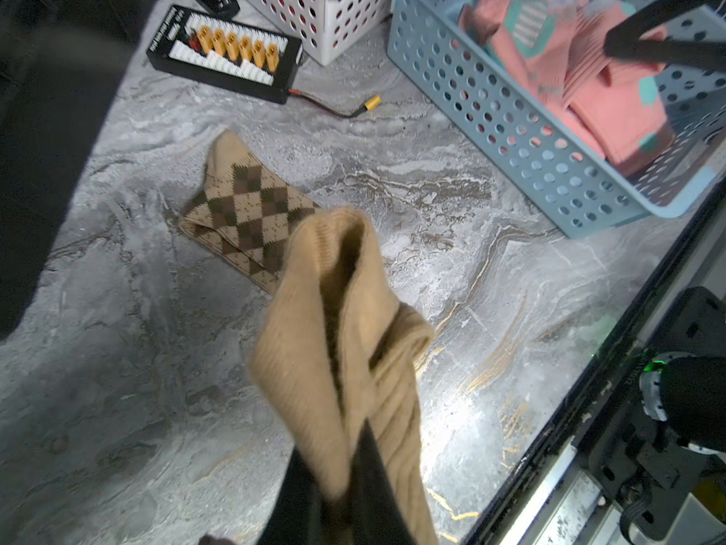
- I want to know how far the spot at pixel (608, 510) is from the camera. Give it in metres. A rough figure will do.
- 0.27 metres
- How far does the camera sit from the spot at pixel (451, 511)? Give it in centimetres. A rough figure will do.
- 26 centimetres
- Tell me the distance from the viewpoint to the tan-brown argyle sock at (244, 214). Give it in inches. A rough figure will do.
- 11 inches
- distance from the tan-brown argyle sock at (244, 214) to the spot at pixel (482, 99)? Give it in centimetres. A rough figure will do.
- 23 centimetres
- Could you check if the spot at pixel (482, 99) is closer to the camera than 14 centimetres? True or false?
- false
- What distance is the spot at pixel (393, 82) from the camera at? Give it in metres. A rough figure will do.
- 0.34 metres
